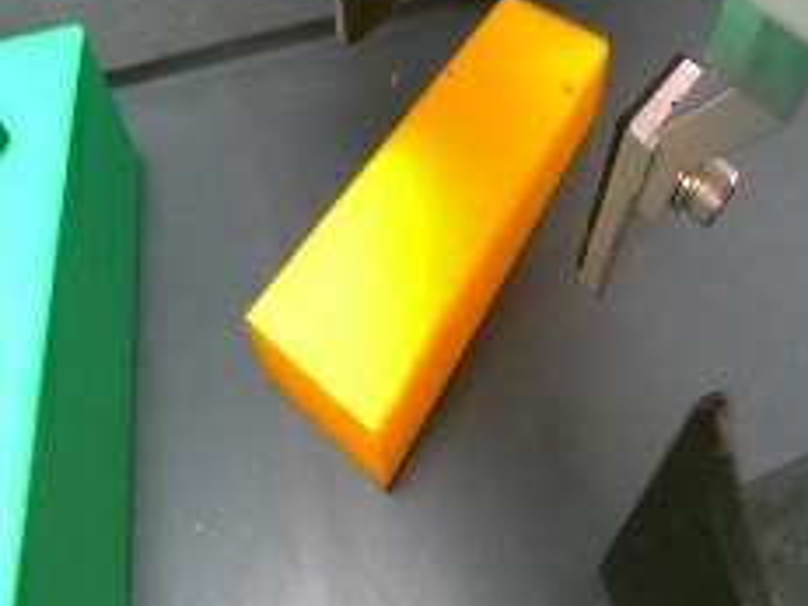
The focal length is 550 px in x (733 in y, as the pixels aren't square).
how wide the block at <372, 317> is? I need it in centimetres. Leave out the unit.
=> 5.5
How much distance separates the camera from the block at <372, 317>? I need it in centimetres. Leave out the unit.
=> 15.7
